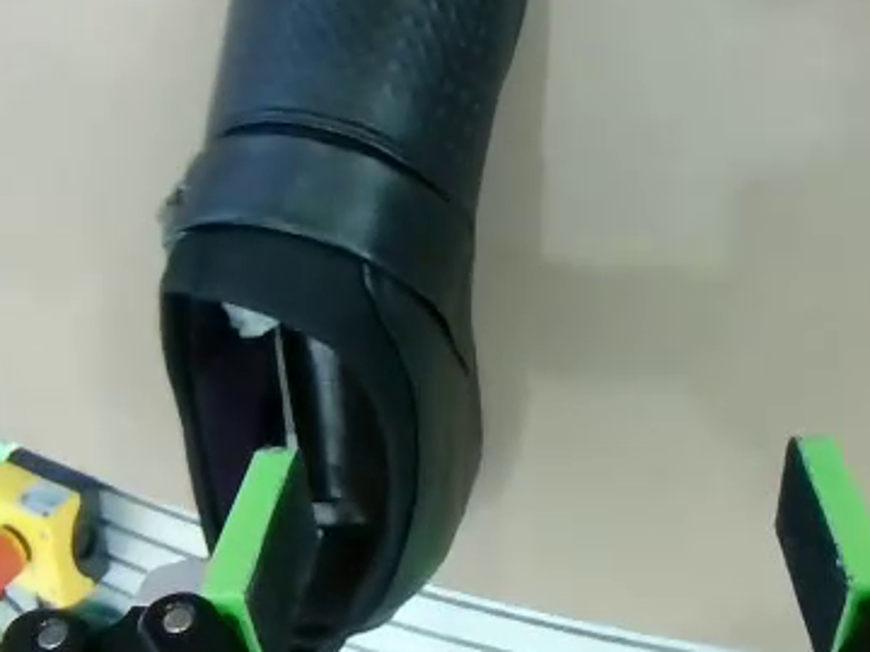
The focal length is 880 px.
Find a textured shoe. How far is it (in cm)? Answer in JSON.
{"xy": [322, 213], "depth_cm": 17.9}
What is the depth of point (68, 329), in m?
0.31
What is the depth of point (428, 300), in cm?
19.2
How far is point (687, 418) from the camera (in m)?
0.27
